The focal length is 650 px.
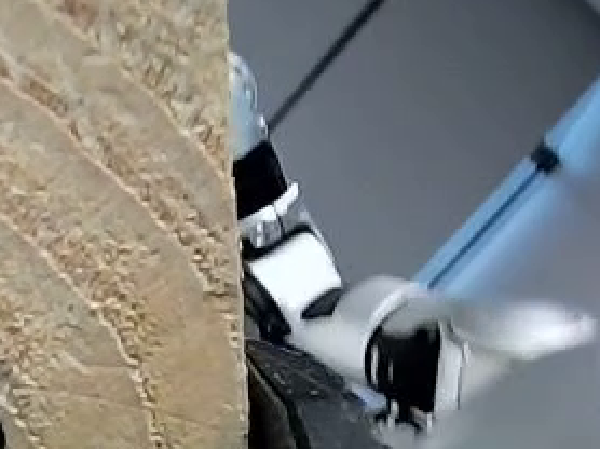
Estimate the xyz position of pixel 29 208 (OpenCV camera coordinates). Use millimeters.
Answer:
(-30, -2, 69)

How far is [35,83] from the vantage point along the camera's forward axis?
0.068 metres

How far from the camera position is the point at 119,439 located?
0.071 metres

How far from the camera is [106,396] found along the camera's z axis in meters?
0.070

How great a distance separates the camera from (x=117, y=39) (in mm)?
69

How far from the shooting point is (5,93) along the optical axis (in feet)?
0.222

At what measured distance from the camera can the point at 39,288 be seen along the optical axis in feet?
0.228

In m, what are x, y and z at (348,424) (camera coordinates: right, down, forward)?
(0.006, 0.023, 0.076)

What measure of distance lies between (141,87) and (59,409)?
0.037m

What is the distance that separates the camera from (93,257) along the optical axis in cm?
7.1

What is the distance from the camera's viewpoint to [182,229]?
7.3cm

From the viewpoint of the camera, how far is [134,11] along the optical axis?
0.228 feet

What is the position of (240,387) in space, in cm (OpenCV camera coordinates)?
(-0.7, 1.9, 7.6)
